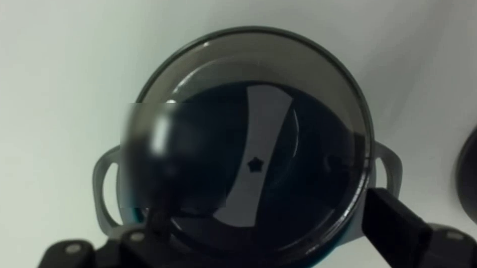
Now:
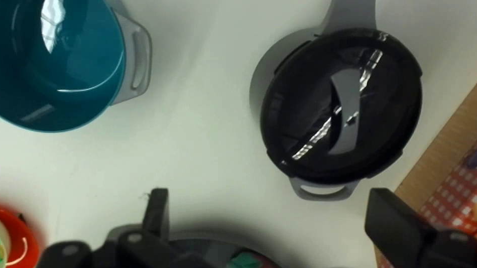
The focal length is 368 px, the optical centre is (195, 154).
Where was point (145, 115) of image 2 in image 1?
hidden
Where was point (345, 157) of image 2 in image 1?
out of view
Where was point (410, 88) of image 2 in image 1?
out of view
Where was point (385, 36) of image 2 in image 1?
out of view
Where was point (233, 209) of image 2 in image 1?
out of view
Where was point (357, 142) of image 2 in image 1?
out of view
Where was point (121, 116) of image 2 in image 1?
hidden
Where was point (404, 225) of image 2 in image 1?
on the gripper
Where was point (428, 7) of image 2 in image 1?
out of view
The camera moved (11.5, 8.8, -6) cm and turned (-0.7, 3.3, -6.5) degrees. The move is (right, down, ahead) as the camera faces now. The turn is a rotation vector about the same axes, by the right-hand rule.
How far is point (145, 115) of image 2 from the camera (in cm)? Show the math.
Same point in image 1: hidden, so can't triangulate
Depth ≈ 34.2 cm
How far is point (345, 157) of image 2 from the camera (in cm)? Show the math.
Same point in image 1: out of view, so can't triangulate
Depth ≈ 26.8 cm
